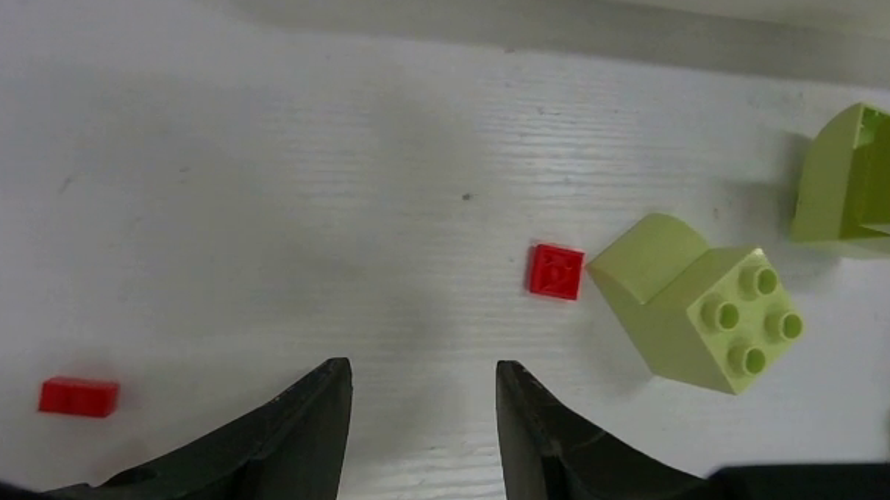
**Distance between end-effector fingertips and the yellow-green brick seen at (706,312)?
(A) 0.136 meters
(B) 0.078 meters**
(B)

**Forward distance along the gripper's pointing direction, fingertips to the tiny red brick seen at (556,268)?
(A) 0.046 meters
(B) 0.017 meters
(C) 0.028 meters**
(A)

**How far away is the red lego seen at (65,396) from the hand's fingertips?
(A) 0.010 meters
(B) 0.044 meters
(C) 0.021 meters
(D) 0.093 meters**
(D)

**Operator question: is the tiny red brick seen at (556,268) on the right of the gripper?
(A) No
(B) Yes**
(B)

